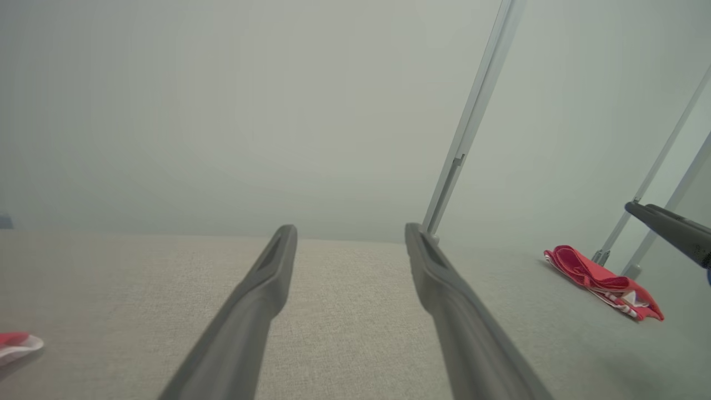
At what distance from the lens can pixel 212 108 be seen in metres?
0.511

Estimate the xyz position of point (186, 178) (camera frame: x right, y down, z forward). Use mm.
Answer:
(-341, -72, 548)

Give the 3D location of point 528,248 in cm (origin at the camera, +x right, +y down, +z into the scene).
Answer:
(65.2, 13.0, 101.5)

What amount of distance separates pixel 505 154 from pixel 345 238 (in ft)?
1.737

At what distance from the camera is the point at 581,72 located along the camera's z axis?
74.8 centimetres

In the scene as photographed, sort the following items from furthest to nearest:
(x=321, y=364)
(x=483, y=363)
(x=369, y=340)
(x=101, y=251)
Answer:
(x=101, y=251), (x=369, y=340), (x=321, y=364), (x=483, y=363)

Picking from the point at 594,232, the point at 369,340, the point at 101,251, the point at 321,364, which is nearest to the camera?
the point at 321,364

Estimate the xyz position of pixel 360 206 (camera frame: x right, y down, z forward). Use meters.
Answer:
(0.015, -0.017, 0.715)

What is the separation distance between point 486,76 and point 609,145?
609 mm

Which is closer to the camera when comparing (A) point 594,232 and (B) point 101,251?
(B) point 101,251

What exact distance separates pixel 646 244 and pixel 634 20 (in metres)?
0.836

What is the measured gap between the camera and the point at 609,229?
1.134 metres

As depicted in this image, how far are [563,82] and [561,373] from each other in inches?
32.36

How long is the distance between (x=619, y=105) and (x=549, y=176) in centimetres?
32.2

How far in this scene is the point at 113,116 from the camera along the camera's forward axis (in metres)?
0.465

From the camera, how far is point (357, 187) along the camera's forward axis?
68.7 centimetres

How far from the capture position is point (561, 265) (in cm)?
48.7

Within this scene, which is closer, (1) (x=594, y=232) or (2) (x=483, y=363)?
(2) (x=483, y=363)

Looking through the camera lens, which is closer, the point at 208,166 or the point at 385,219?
the point at 208,166

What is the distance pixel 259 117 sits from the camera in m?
0.546

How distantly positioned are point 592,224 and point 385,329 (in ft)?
4.119

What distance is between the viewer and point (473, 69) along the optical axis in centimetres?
65.5

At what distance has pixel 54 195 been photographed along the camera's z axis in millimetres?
483
